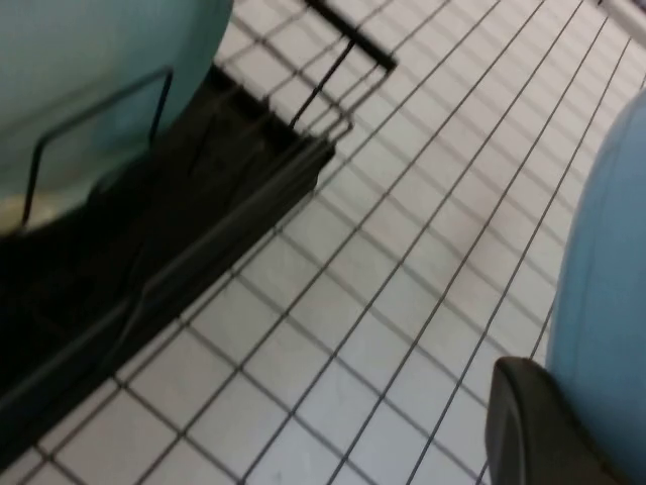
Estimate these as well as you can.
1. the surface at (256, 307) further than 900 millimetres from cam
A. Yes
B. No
B
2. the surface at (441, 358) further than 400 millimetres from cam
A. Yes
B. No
A
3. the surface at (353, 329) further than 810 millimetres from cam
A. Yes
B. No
B
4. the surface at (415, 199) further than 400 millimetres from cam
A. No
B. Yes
B
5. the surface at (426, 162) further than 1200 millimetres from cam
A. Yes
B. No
B
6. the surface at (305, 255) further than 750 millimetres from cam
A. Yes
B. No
B
